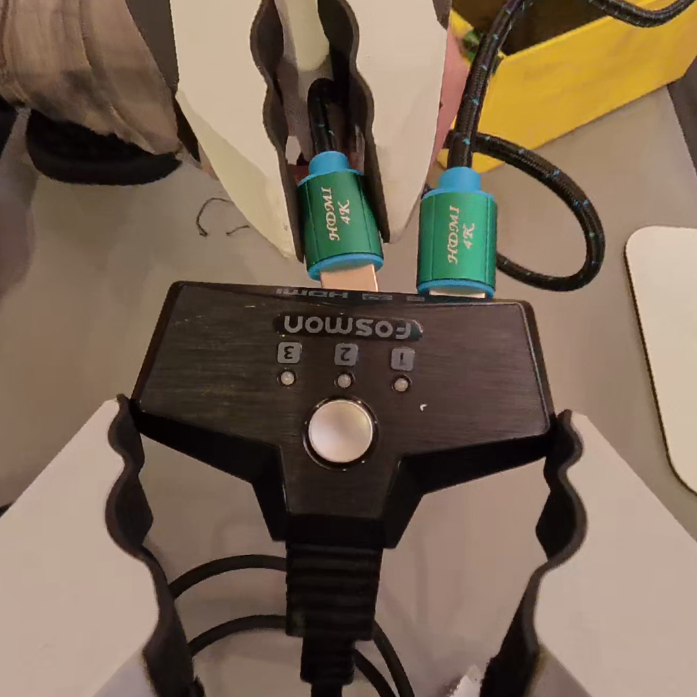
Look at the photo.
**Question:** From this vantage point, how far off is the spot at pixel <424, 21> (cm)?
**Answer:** 16.0 centimeters

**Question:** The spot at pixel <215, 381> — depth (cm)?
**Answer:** 12.4 centimeters

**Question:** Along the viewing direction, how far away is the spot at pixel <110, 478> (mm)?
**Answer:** 96 millimeters

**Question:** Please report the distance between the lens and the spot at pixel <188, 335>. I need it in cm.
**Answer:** 13.0 centimeters

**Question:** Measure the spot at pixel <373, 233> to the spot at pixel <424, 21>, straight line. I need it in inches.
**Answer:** 2.3 inches

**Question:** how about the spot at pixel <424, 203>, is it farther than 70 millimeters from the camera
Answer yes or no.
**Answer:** yes

